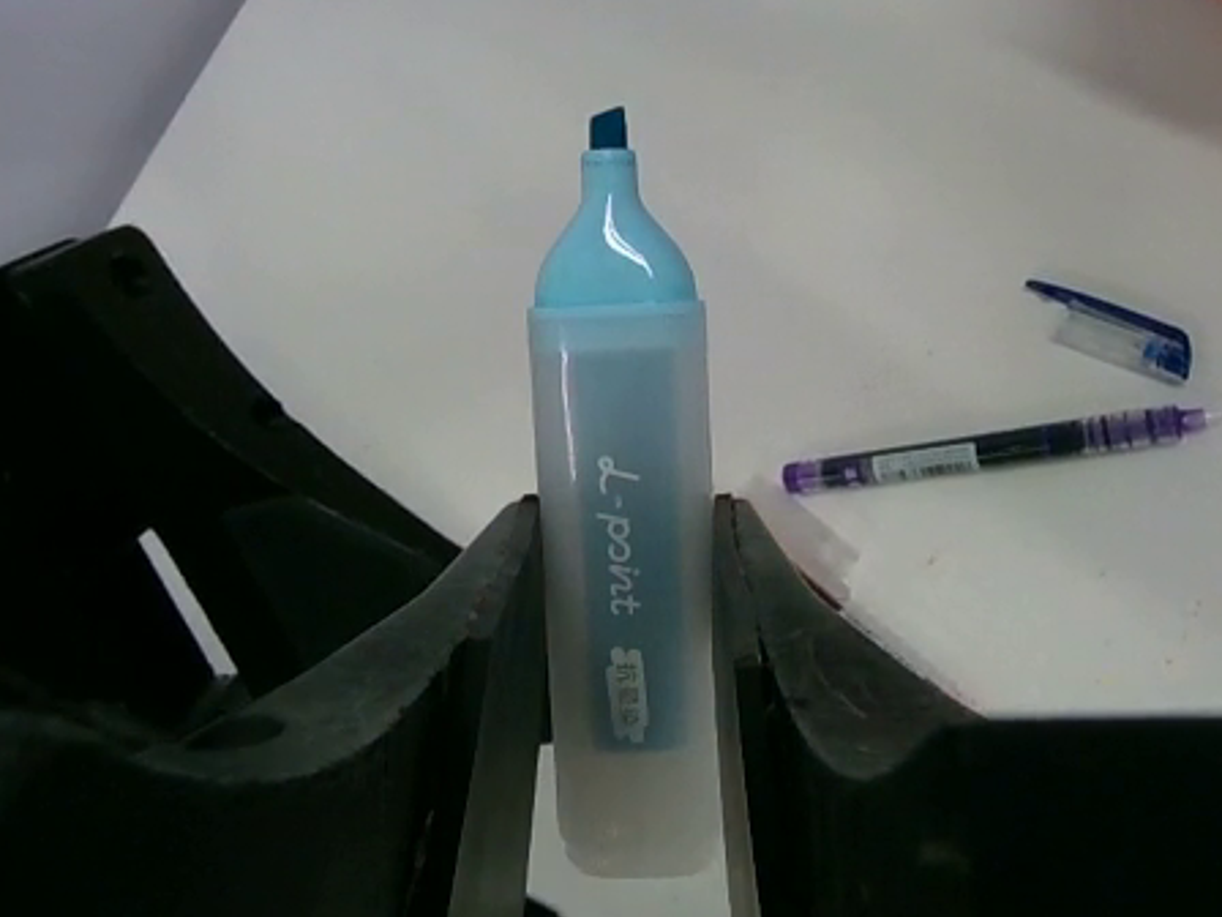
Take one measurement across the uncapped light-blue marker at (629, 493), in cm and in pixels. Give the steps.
Actual size: about 2.3 cm
Edges: (540, 499), (711, 489)
Size in the image = sqrt((711 - 540)^2 + (499 - 489)^2) = 171 px
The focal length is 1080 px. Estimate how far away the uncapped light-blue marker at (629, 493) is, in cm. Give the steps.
Depth = focal length * actual size / size in the image = 1080 * 2.3 / 171 = 14.5 cm
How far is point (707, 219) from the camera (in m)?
0.369
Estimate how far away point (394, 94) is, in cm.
47.8
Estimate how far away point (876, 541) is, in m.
0.307
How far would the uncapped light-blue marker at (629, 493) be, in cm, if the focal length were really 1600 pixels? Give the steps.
Depth = focal length * actual size / size in the image = 1600 * 2.3 / 171 = 21.5 cm
